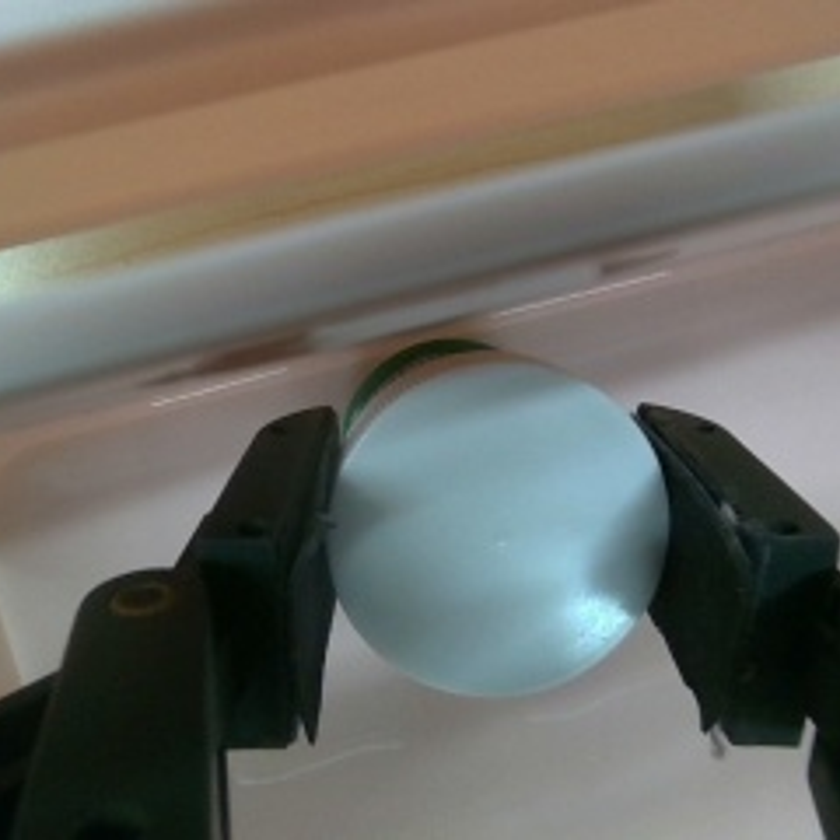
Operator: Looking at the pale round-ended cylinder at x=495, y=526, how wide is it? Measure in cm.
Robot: 3.9 centimetres
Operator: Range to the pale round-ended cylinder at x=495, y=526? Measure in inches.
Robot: 3.5 inches
